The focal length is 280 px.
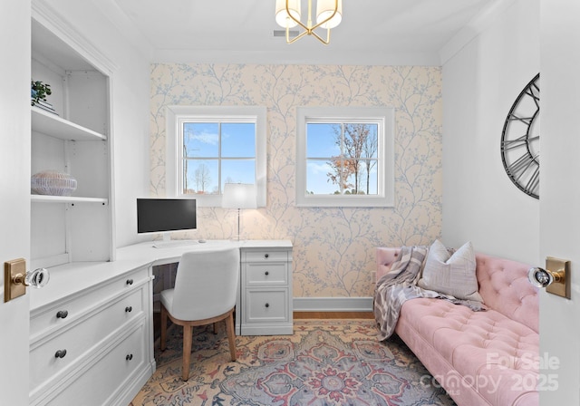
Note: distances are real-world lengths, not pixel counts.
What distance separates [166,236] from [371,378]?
208 cm

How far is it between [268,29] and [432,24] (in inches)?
59.4

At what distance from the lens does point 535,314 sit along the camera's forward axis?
1.70 meters

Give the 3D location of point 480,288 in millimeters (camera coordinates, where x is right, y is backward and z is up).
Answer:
(1496, -2170, -672)

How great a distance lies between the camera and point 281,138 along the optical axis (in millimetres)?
2973

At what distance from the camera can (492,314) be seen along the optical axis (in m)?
1.93

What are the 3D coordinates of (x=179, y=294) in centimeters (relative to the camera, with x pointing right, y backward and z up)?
(-72, -182, -60)

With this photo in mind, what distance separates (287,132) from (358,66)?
1045 millimetres

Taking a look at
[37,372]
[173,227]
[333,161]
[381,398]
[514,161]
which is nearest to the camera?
[37,372]

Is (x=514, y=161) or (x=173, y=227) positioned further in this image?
(x=173, y=227)

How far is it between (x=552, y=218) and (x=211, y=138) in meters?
2.96

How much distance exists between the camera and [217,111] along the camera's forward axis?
2959 millimetres

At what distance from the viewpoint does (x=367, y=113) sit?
2.99 meters

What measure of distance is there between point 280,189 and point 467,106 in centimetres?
197

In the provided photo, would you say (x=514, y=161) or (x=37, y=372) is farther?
(x=514, y=161)

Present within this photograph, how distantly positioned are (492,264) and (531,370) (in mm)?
1006

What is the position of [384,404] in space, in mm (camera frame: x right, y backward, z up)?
(561, -1640, -1195)

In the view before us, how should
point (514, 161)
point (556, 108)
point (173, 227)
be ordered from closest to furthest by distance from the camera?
point (556, 108) < point (514, 161) < point (173, 227)

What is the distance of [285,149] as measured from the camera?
2.98 metres

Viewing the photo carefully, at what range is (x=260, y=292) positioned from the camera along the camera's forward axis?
98.5 inches

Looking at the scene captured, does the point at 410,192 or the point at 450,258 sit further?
the point at 410,192

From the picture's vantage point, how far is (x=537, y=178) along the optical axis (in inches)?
72.7

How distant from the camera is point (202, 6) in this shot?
2.30 meters
